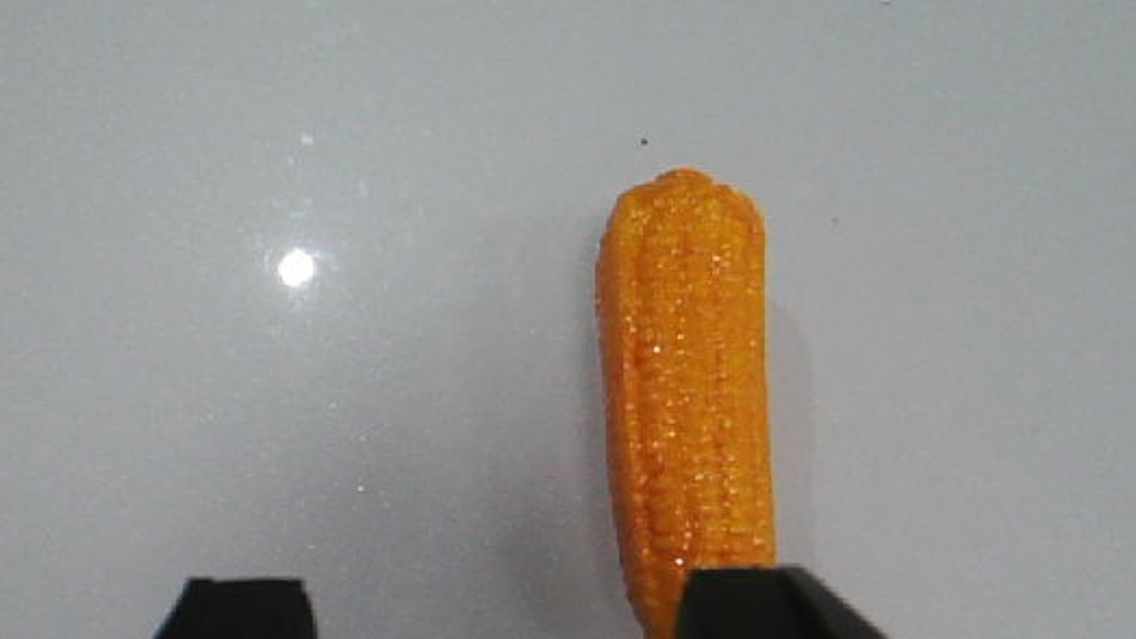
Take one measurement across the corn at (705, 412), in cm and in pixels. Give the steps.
Real span ≈ 4.0 cm
Edges: (606, 416), (764, 410)
Span in the image = √((764 - 606)² + (416 - 410)²) = 158 px
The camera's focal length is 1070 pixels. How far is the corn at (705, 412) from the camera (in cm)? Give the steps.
Distance = focal length × real span / span in the image = 1070 × 4.0 / 158 = 27.1 cm
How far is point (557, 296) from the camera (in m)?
0.33
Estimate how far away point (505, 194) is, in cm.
34.4
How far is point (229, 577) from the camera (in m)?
0.30
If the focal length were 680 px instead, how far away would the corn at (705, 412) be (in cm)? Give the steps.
Distance = focal length × real span / span in the image = 680 × 4.0 / 158 = 17.2 cm
